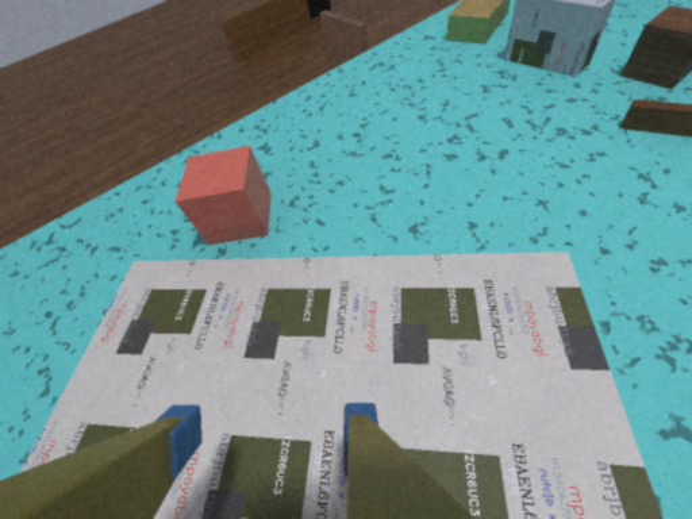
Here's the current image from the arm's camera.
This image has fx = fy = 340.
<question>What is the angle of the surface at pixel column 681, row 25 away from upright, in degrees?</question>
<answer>89 degrees</answer>
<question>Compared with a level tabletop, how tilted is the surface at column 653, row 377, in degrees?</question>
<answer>0 degrees</answer>
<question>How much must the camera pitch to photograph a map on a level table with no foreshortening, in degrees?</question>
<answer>37 degrees</answer>
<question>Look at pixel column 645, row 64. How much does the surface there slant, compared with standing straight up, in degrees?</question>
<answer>0 degrees</answer>
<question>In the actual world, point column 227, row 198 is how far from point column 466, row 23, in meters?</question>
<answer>0.322 meters</answer>
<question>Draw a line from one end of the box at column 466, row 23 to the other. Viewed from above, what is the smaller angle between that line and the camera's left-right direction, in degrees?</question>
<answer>58 degrees</answer>
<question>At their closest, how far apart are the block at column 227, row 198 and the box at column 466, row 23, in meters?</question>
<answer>0.277 meters</answer>
